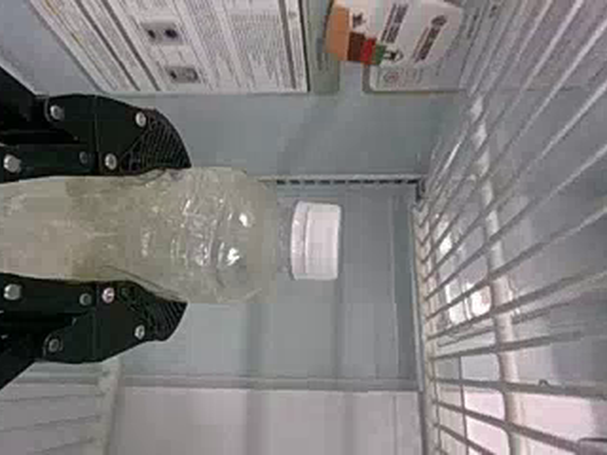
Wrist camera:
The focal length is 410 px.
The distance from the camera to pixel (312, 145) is 13.3in.
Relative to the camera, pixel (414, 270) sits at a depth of 15.3in.
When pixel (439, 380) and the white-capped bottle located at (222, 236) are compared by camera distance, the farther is pixel (439, 380).
